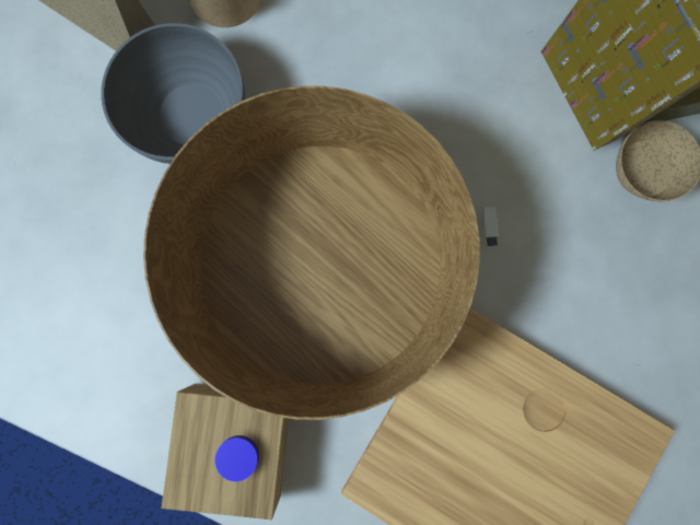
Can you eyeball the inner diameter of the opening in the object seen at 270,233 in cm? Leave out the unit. 20.6
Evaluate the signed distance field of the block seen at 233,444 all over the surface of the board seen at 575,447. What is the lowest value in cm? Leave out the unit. 4.7
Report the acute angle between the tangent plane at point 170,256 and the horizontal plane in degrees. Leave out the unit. 87
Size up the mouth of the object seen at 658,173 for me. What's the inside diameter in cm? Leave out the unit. 6.2
